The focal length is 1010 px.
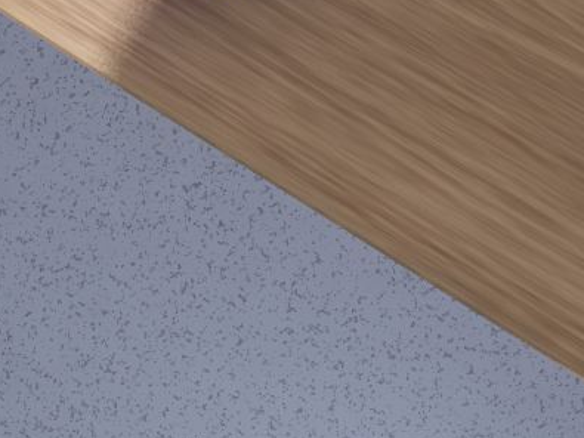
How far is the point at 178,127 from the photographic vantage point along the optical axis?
1041mm

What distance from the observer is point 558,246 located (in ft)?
0.652

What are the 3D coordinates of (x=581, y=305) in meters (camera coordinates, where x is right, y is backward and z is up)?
(0.055, -0.197, -0.017)

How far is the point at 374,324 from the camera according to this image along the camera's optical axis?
1.009 meters

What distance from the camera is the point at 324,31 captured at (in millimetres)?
205

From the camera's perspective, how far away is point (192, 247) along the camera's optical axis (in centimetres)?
103.0

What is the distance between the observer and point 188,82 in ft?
0.680

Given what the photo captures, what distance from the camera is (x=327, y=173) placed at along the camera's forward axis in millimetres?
203

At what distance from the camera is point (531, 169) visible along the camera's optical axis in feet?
0.656

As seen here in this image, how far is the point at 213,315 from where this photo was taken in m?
1.024
